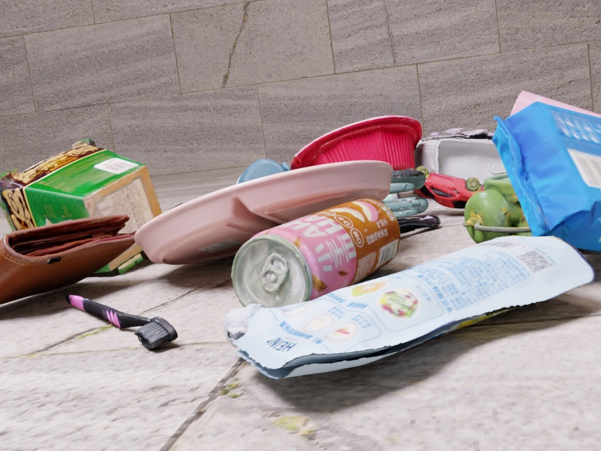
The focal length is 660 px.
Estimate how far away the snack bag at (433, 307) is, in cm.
34.9
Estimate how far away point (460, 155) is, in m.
0.913
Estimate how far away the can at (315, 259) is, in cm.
45.4
